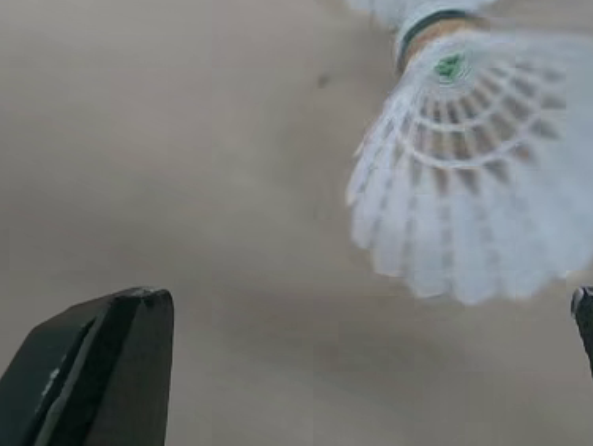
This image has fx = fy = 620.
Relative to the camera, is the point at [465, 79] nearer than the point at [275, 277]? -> No
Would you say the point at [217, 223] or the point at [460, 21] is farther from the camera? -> The point at [460, 21]
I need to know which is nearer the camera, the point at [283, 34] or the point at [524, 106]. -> The point at [524, 106]
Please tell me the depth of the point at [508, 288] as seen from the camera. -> 13.7 cm
